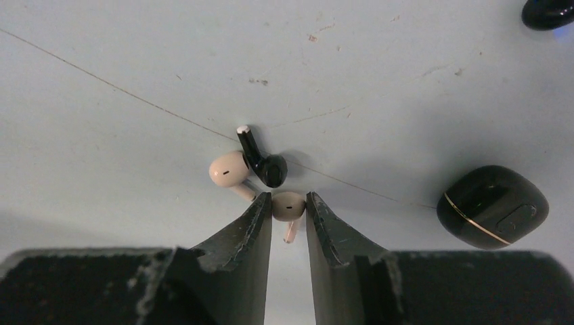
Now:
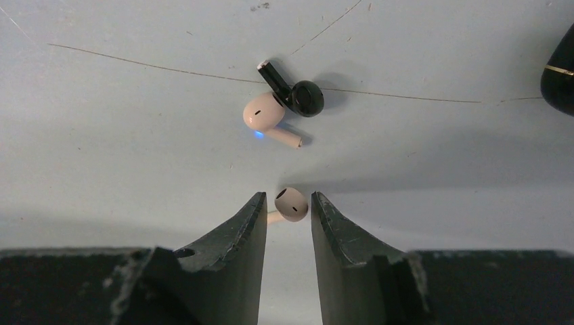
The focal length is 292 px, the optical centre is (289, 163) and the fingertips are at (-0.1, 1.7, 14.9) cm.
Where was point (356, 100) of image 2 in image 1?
[311, 176]
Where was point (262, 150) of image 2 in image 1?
[213, 191]
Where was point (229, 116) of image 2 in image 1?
[192, 158]
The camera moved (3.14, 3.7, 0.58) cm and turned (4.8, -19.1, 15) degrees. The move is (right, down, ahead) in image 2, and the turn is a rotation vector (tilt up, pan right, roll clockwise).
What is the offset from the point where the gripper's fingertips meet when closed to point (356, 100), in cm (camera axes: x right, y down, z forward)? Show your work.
Match in image 1: (311, 176)
Lens distortion: small
With the camera's turn undone = (311, 176) rotated by (-4.8, 19.1, -15) degrees = (421, 182)
Shift in y = 182 - 100 = 82 px
Pixels from centre = 182 - 163 = 19 px
Depth = (focal length * move down - pixels from centre * move ahead) / shift = (292 * 3.7 - 19 * 0.58) / 82 = (1080.4 - 11.02) / 82 = 1069.38 / 82 = 13.0 cm
Right of the camera = (x - centre x) * depth / focal length = (356 - 289) * 13.0 / 292 = 3.0 cm
Down from the camera = (y - centre y) * depth / focal length = (100 - 163) * 13.0 / 292 = -2.8 cm
From the fingertips = (right, down, depth) - fingertips = (3.0, -2.8, 13.0) - (-0.1, 1.7, 14.9) = (3.1, -4.5, -1.9) cm
Is that point where the fingertips would close? no
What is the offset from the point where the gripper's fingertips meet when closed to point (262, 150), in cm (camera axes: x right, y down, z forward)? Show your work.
Match in image 1: (213, 191)
Lens distortion: small
With the camera's turn undone = (213, 191) rotated by (-4.8, 19.1, -15) degrees = (324, 221)
Shift in y = 221 - 150 = 71 px
Pixels from centre = 221 - 163 = 58 px
Depth = (focal length * move down - pixels from centre * move ahead) / shift = (292 * 3.7 - 58 * 0.58) / 71 = (1080.4 - 33.64) / 71 = 1046.76 / 71 = 14.7 cm
Right of the camera = (x - centre x) * depth / focal length = (262 - 289) * 14.7 / 292 = -1.4 cm
Down from the camera = (y - centre y) * depth / focal length = (150 - 163) * 14.7 / 292 = -0.7 cm
From the fingertips = (right, down, depth) - fingertips = (-1.4, -0.7, 14.7) - (-0.1, 1.7, 14.9) = (-1.3, -2.4, -0.2) cm
Is that point where the fingertips would close? no
